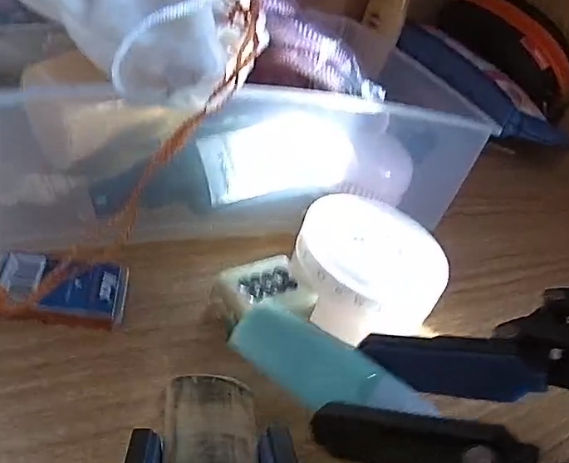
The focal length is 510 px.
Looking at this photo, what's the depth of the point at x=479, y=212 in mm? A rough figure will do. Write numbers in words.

Three hundred thirty-five millimetres.

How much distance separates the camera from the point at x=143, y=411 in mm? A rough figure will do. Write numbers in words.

One hundred fifty millimetres.

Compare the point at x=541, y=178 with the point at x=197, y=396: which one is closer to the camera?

The point at x=197, y=396.

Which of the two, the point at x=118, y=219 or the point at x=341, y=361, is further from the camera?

The point at x=118, y=219.

